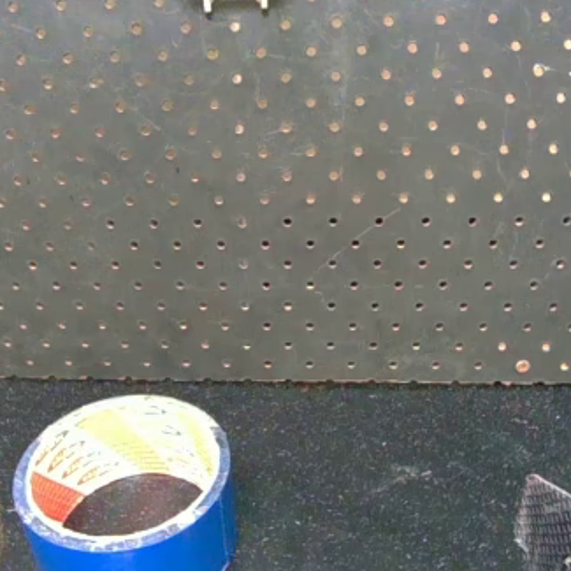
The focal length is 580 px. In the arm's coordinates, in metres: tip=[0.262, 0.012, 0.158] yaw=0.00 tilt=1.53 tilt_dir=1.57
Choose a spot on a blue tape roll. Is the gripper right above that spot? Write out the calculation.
Blue tape roll: at (127, 505)
Spot straight below the gripper: below the picture
Gap right in the picture ≈ -0.075 m
Gap up in the picture ≈ 0.128 m
Picture right, in the arm's axes = (cos(yaw), sin(yaw)) = (cos(0.00), sin(0.00)) = (1.000, 0.000)
Picture up, in the arm's axes = (-sin(yaw), cos(yaw)) = (0.000, 1.000)
Move = gap right × picture right + gap up × picture up = -0.075 × (1.000, 0.000) + 0.128 × (0.000, 1.000) = (-0.075, 0.128) m
Goal = tip + move = (0.262, 0.012) + (-0.075, 0.128) = (0.187, 0.140) m
Length of the move = √((-0.075)² + 0.128²) = 0.148 m
Lined up (within 0.02 m)? 0.148 ≥ 0.02, so no
